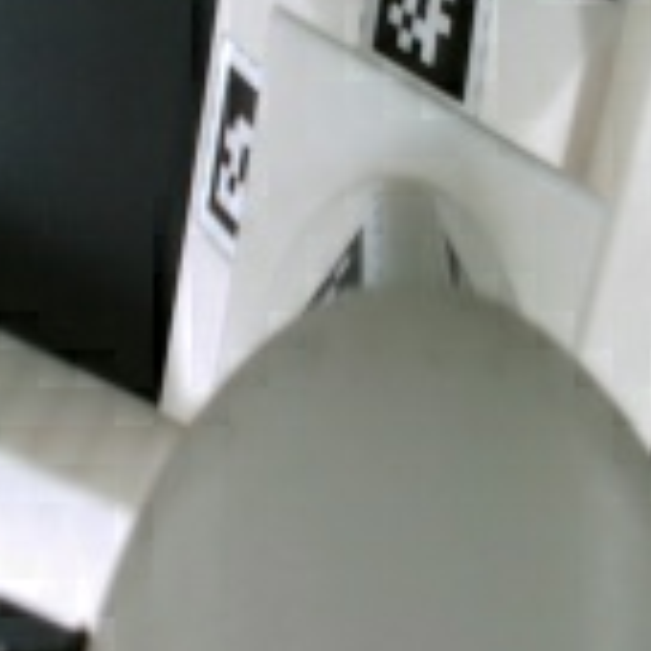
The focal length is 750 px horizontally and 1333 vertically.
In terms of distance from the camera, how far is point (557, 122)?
0.162 metres

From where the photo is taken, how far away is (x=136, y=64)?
0.594 ft

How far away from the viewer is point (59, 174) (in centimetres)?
18.7

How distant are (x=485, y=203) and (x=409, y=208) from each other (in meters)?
0.023

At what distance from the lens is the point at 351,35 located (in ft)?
0.506

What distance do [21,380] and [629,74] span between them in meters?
0.143

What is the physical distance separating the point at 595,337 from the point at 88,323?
0.122 meters

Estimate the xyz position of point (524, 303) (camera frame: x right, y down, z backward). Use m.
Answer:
(0.033, -0.002, -0.123)

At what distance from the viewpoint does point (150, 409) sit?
0.632 ft

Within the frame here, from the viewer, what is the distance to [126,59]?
7.13 inches

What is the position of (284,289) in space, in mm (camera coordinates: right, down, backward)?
(-6, -3, -119)

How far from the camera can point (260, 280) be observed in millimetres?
124

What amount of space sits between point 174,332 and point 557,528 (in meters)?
0.140

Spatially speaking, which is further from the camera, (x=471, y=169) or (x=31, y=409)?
(x=31, y=409)

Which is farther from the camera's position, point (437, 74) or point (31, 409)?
point (31, 409)

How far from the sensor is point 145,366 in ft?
0.644

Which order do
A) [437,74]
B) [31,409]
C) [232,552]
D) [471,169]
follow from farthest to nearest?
1. [31,409]
2. [437,74]
3. [471,169]
4. [232,552]

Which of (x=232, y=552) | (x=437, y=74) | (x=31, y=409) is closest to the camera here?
(x=232, y=552)

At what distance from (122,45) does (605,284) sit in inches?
4.47

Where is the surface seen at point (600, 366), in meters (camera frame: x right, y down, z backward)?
(0.060, 0.005, -0.160)

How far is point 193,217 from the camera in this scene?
17.9 centimetres
